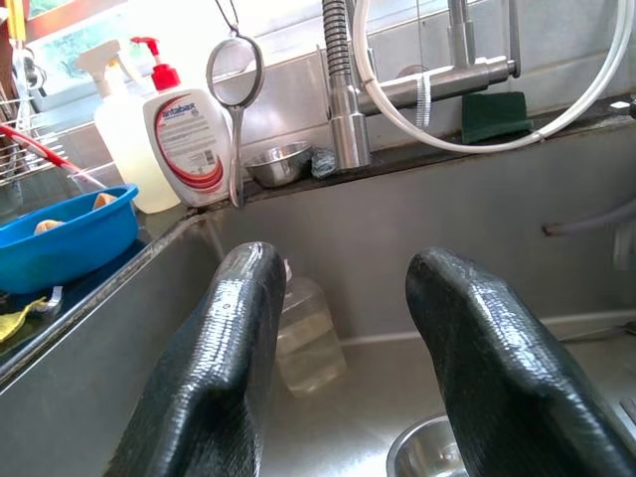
Edge to edge, how wide is the small steel bowl near (x=285, y=164)? Tell me briefly.
Roughly 7.0 cm.
How far off is the small steel bowl near (x=285, y=164) from the bottle near (x=120, y=124)? Tell me briefly.
Roughly 20.3 cm in a straight line.
Tell me the distance from the camera to the bottle near (x=120, y=124). Tell me briefly.
45.5 cm.
